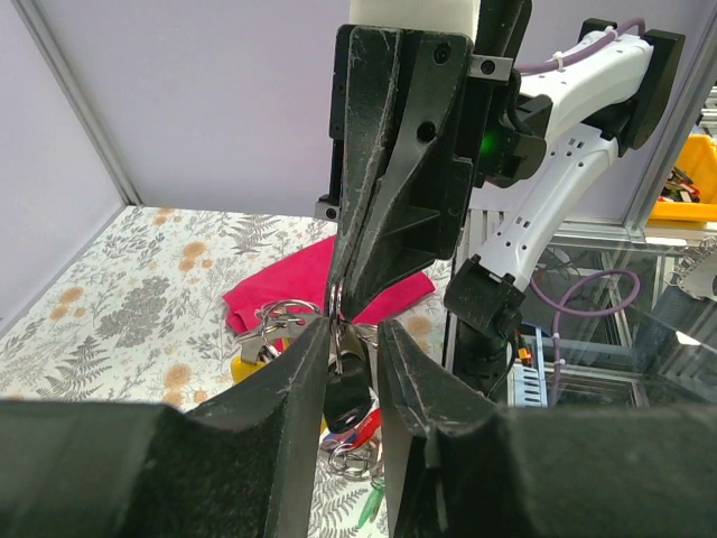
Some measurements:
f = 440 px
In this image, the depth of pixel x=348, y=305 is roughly 6.0 inches.
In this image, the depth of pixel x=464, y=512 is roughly 1.8 inches.
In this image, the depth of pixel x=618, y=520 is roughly 1.1 inches.
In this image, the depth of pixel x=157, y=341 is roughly 26.3 inches.
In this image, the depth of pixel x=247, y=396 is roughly 3.2 inches.
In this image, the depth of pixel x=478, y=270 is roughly 20.2 inches.
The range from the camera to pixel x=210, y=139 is 33.0 inches.
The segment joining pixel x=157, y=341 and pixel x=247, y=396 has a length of 26.0 inches.
